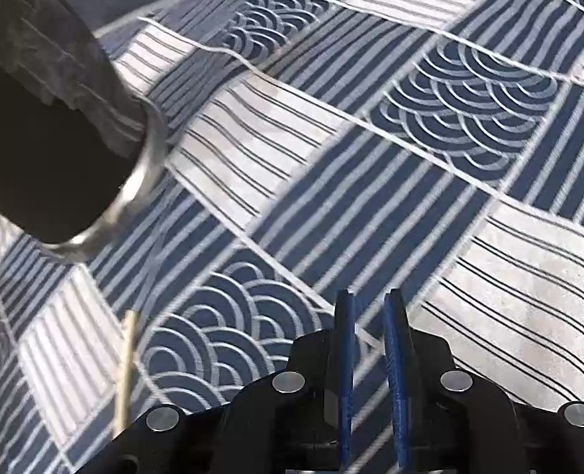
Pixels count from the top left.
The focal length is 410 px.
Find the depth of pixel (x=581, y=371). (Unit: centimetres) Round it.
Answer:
10 cm
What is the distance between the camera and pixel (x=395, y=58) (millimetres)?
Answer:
188 mm
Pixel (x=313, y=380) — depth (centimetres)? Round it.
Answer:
8 cm
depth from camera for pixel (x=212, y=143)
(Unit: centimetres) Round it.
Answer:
20 cm
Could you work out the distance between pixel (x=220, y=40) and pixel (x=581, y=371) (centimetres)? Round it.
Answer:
27 cm
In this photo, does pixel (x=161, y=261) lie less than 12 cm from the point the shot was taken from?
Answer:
no
